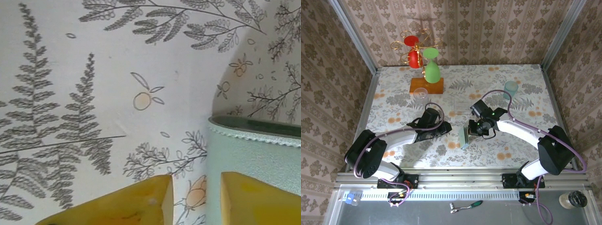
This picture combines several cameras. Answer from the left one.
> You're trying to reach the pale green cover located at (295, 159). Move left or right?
right
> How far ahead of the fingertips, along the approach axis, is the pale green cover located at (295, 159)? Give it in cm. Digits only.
3.4
